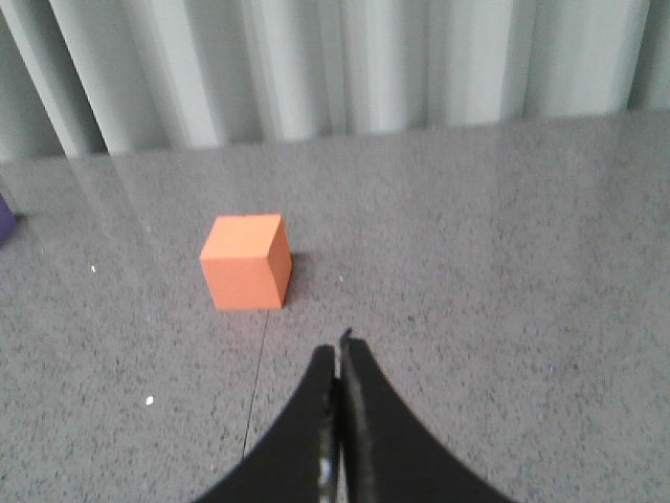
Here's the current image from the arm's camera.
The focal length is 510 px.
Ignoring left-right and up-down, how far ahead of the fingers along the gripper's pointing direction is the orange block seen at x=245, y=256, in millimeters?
Around 292mm.
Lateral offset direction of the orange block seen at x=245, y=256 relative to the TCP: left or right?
Left.
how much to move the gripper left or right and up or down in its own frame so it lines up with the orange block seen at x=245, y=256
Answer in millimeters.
Left by 76mm, down by 90mm.
